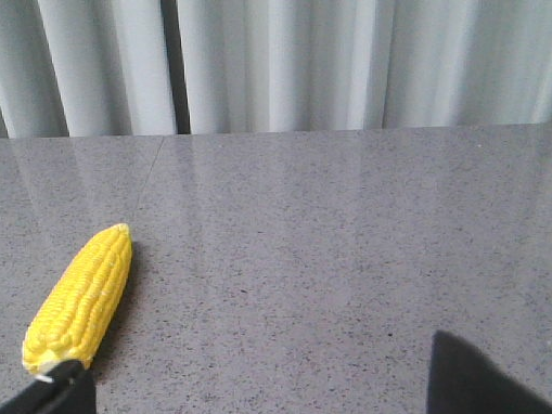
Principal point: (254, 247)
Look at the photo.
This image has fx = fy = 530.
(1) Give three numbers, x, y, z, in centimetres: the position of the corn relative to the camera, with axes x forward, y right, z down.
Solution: (36.0, -12.5, 5.2)
